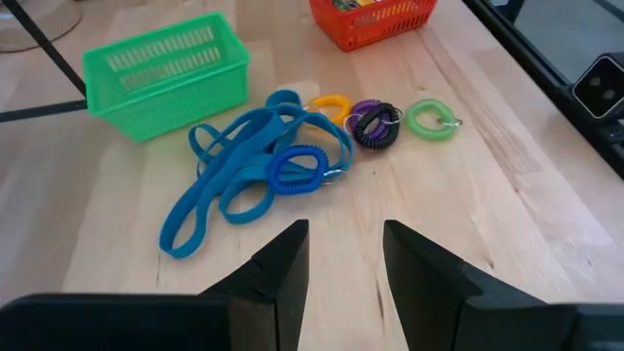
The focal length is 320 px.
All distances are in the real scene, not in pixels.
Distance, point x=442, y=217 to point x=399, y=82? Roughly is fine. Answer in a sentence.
The distance is about 21 cm.
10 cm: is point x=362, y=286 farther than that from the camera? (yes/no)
yes
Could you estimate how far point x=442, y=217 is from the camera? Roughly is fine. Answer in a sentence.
I'd estimate 30 cm.
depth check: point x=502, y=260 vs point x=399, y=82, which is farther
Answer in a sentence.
It would be point x=399, y=82.
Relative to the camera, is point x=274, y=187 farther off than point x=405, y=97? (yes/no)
no
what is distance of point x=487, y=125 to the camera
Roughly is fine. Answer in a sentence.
I'd estimate 37 cm.
